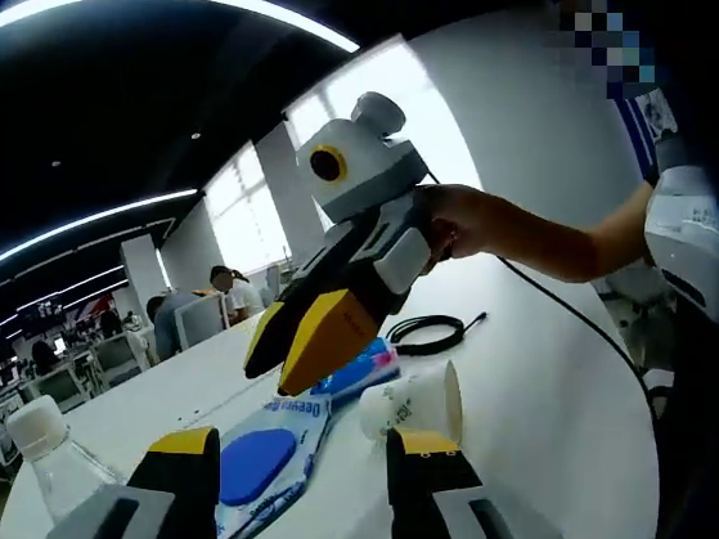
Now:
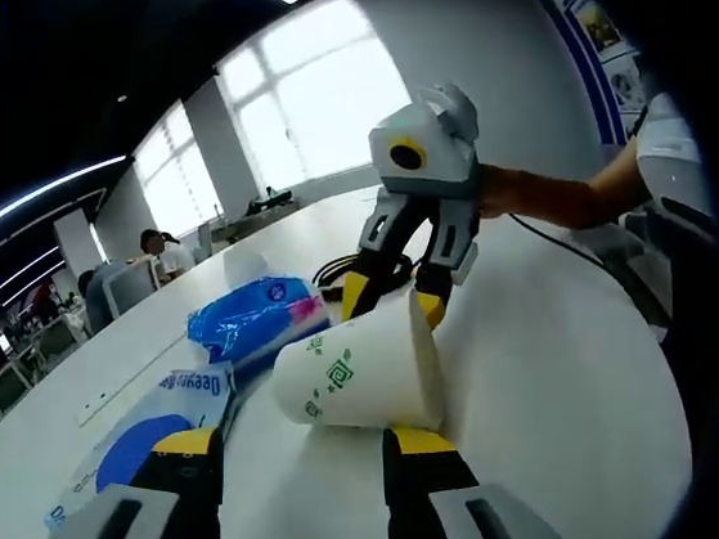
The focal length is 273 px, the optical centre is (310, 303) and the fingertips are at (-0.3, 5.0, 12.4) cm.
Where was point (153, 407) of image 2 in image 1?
[261, 422]
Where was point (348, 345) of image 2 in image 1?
[410, 395]
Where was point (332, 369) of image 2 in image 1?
[399, 410]
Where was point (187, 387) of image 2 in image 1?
[291, 410]
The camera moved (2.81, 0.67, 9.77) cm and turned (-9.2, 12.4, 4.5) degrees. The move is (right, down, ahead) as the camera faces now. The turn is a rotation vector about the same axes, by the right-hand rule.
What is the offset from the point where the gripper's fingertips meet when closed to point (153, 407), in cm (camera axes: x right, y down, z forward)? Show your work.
Match in image 1: (261, 422)
Lens distortion: too large to triangulate
Depth ≈ 21.1 cm
Right of the camera ≈ -14.7 cm
Down from the camera ≈ 9.7 cm
From the fingertips = (right, down, depth) - fingertips = (-14.7, 9.7, 21.1) - (-0.3, 5.0, 12.4) = (-14.4, 4.7, 8.7) cm
Between the fingers? no
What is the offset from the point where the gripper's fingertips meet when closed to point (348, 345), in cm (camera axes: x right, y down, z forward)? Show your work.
Match in image 1: (410, 395)
Lens distortion: too large to triangulate
Depth ≈ 13.3 cm
Right of the camera = (x - centre x) · depth / focal length = (348 - 310) · 13.3 / 273 = 1.9 cm
Down from the camera = (y - centre y) · depth / focal length = (345 - 303) · 13.3 / 273 = 2.0 cm
From the fingertips = (right, down, depth) - fingertips = (1.9, 2.0, 13.3) - (-0.3, 5.0, 12.4) = (2.2, -3.0, 0.9) cm
Between the fingers? no
